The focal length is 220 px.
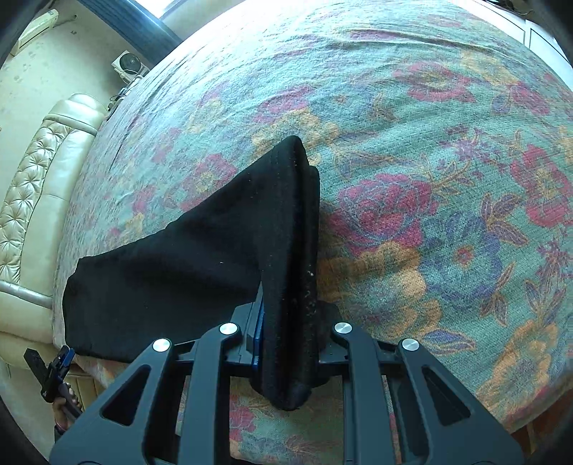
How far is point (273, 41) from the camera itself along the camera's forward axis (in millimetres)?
287

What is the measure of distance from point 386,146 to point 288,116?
104mm

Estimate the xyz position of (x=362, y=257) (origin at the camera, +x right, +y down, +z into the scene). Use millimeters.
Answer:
(45, 16, 127)

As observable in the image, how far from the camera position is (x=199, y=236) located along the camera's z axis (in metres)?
0.176

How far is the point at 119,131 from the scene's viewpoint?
622mm

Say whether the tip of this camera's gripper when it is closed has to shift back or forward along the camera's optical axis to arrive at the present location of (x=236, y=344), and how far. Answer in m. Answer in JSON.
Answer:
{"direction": "back", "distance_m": 0.056}

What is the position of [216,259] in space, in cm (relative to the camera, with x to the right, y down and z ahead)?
(-5.6, 2.2, 16.5)

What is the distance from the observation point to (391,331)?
0.106m

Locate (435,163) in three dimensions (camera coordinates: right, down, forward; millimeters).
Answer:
(100, -46, 119)

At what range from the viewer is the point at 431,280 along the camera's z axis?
104mm

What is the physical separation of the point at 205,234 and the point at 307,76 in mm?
207

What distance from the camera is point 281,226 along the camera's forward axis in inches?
4.51

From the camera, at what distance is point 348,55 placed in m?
0.195

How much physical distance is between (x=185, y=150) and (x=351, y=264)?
26.1 centimetres

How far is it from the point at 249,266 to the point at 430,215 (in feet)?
0.409

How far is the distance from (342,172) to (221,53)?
19.36 inches

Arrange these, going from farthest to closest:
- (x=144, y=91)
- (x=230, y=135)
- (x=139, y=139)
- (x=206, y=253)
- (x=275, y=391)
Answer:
(x=144, y=91) > (x=139, y=139) > (x=230, y=135) > (x=206, y=253) > (x=275, y=391)

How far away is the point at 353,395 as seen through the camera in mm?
48

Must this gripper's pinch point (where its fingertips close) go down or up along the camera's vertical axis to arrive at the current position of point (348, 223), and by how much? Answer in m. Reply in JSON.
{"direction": "up", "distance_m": 0.042}

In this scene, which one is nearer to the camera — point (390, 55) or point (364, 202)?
point (364, 202)

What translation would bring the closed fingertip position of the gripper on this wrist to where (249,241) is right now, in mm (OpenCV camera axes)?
(-29, -29, 27)

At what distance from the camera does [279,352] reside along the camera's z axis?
0.072 meters

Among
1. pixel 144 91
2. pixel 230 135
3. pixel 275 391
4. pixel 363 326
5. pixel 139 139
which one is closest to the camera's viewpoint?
pixel 275 391

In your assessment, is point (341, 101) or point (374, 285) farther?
point (341, 101)

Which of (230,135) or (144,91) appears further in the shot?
(144,91)

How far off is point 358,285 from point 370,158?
0.087 m

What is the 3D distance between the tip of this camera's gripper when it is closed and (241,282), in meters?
0.039
